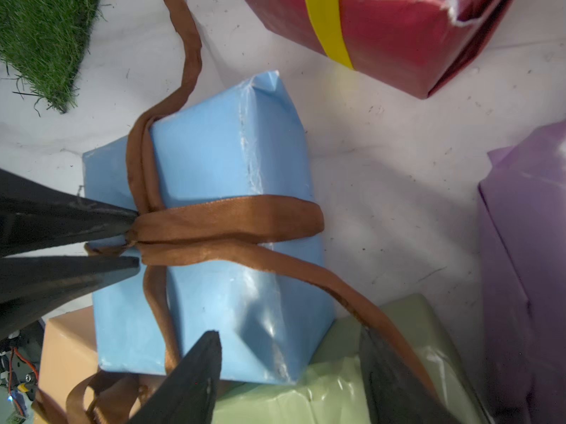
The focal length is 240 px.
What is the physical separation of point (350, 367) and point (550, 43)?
0.621 feet

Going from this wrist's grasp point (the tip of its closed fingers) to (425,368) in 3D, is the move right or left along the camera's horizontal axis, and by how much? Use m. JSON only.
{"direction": "right", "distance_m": 0.050}

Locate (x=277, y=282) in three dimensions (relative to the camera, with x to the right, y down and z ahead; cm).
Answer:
(-0.2, 2.8, 10.2)

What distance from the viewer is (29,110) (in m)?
0.329

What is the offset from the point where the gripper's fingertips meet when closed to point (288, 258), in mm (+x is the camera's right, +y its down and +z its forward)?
(0, -30, 5)

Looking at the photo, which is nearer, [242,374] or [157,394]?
[157,394]

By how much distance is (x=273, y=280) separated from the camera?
10.2cm

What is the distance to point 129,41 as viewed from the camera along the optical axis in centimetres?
25.2

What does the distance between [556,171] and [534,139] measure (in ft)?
0.062

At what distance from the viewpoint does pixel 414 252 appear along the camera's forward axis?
15.1cm

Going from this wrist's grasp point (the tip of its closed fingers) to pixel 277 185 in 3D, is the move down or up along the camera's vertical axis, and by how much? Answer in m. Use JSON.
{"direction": "up", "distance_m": 0.061}

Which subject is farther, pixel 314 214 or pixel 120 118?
pixel 120 118

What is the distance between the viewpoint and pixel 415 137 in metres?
0.150

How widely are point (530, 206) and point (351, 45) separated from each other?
0.105m

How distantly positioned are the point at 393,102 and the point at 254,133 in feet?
0.345

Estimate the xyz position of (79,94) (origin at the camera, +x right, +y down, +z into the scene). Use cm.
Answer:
(-24.4, -13.1, 28.6)

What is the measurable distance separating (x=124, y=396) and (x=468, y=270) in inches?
8.37

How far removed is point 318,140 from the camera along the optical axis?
17.4cm

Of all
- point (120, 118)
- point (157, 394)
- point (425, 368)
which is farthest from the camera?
point (120, 118)

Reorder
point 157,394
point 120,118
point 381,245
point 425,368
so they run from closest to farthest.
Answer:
point 157,394 < point 425,368 < point 381,245 < point 120,118

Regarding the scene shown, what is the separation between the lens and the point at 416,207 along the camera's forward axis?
0.150 metres

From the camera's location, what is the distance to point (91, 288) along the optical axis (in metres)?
0.108

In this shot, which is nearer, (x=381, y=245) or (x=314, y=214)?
(x=314, y=214)

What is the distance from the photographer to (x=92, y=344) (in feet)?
0.590

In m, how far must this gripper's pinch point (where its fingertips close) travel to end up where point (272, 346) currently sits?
0.011

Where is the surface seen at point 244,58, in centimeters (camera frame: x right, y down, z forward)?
(-3.2, -12.0, 19.8)
